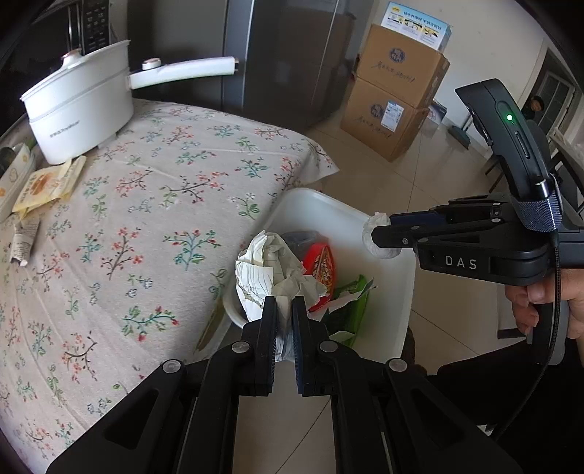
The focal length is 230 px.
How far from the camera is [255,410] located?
1.199 feet

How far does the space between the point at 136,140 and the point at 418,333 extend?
791mm

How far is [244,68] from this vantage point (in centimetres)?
35.6

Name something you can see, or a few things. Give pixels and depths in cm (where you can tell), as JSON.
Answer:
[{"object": "white pot", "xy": [80, 106]}, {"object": "white bin", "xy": [329, 204], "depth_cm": 32.8}, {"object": "dark fridge", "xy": [285, 55], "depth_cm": 43.0}, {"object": "tissue wad", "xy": [376, 221]}, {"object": "floral cloth", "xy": [146, 219], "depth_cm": 20.3}]

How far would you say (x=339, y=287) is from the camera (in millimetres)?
453

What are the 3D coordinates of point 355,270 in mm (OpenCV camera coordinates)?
(132, 46, 407)

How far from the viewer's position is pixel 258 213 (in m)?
0.23

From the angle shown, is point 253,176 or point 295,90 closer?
point 253,176

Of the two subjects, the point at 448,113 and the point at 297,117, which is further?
the point at 448,113

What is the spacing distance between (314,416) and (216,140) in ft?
1.82

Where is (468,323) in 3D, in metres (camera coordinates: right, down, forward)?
(0.637, 0.269, 0.556)

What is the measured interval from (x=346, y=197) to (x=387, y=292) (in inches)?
18.61

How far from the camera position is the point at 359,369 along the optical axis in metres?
0.06

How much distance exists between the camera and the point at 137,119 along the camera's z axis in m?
0.32

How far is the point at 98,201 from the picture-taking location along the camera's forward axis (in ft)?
0.67

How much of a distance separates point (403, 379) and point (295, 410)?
17.46 inches

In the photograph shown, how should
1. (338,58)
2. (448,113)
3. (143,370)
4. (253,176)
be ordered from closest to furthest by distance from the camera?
(143,370)
(253,176)
(338,58)
(448,113)

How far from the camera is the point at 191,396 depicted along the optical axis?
0.200 feet
